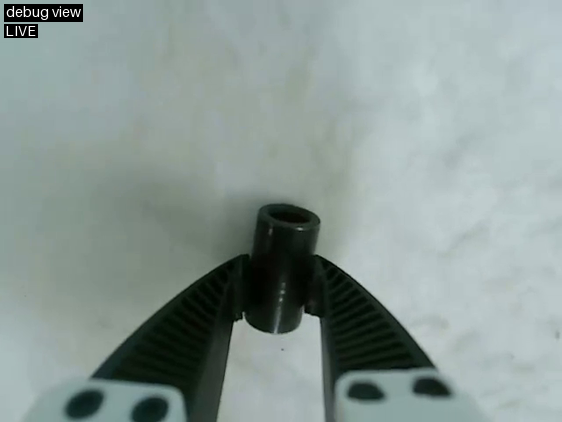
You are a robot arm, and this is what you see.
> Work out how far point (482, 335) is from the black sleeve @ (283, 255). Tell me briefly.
Best guess: 7.9cm.
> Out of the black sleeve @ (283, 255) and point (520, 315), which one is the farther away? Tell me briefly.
Point (520, 315), by depth.
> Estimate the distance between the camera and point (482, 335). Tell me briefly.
13.5cm, roughly.
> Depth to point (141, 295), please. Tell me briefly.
13.0cm, roughly.
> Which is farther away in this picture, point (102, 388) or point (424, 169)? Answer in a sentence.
Point (424, 169) is farther.
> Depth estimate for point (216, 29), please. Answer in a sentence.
I'd estimate 10.4cm.
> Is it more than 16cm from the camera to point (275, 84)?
No.
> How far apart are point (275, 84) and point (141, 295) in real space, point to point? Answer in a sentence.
I get 8.0cm.
